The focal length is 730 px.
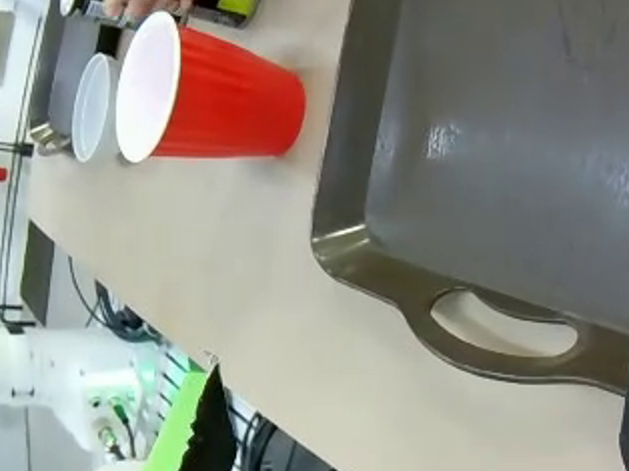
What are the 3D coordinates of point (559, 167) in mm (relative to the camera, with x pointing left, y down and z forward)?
(-113, -31, 322)

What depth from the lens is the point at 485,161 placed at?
359 mm

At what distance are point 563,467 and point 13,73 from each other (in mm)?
4750

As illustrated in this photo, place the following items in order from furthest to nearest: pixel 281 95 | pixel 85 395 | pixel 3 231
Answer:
pixel 3 231
pixel 85 395
pixel 281 95

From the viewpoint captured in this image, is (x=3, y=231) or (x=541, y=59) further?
(x=3, y=231)

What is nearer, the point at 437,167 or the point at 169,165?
the point at 437,167

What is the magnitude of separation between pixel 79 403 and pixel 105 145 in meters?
0.39

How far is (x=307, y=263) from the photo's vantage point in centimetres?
48.4

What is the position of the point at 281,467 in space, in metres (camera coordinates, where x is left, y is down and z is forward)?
(0.039, 0.242, 0.737)

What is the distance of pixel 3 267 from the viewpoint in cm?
441.6

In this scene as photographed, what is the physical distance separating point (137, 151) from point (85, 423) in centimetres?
67.0

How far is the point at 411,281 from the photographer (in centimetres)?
38.4

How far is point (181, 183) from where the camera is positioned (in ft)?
2.14

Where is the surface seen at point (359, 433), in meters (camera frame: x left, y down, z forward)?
(-0.025, 0.121, 0.432)

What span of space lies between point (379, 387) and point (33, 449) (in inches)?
185.13

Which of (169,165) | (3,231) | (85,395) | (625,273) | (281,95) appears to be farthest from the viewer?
(3,231)

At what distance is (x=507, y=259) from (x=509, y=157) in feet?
0.17

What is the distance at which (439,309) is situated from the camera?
36.5 centimetres

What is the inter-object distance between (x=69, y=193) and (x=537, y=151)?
0.76 m

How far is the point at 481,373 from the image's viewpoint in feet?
1.00

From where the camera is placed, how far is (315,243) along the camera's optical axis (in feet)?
1.40

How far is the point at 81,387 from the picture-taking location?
998 mm

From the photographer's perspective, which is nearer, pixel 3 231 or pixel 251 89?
pixel 251 89
